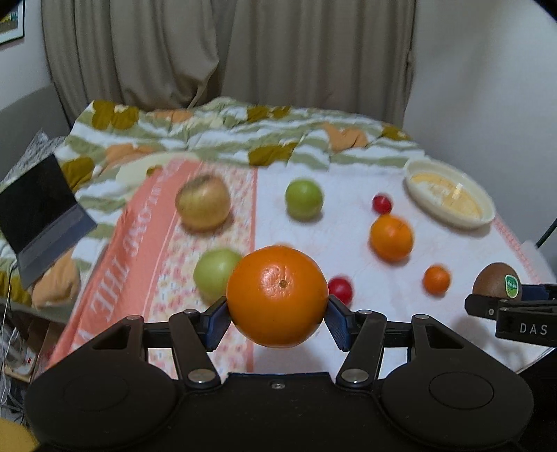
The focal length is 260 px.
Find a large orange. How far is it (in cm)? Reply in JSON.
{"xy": [277, 292], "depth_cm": 12.2}
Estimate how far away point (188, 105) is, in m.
1.271
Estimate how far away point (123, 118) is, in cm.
86.1
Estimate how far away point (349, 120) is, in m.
1.210
